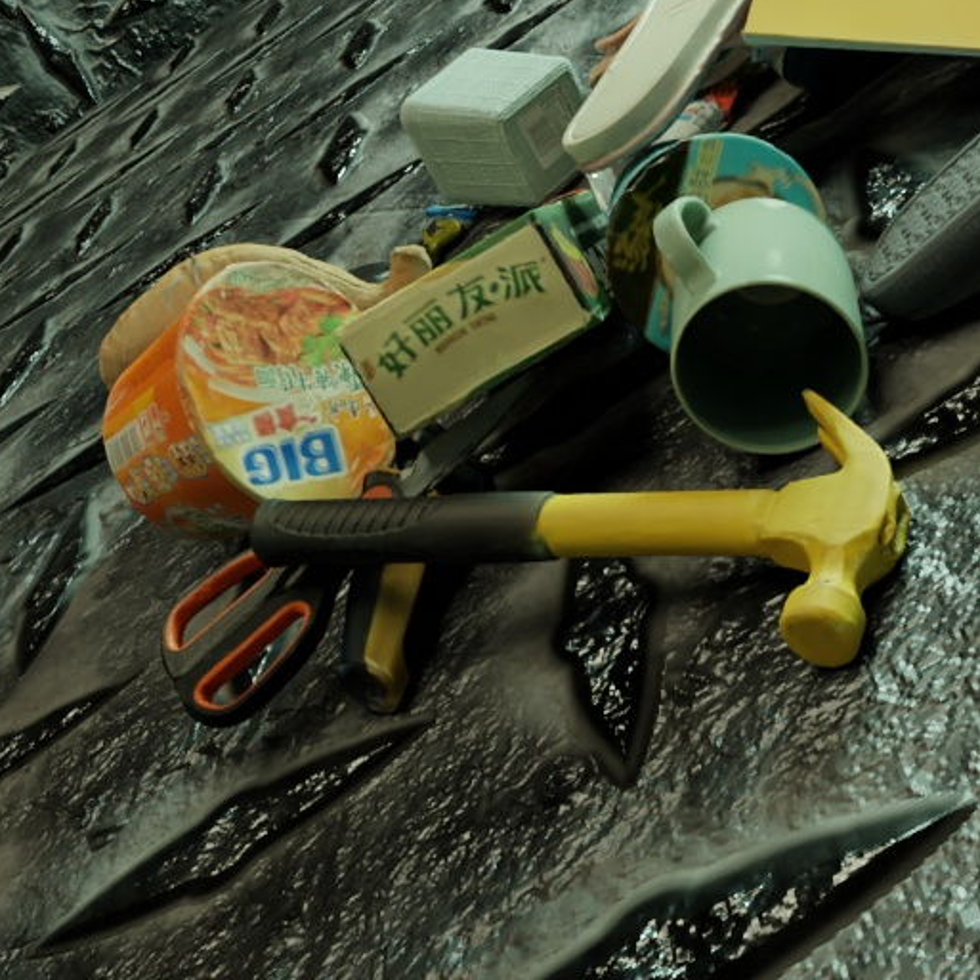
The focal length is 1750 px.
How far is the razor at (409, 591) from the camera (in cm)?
83.9
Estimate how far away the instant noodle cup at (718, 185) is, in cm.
89.5
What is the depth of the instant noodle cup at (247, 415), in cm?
101.3
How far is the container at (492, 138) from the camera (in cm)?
123.5
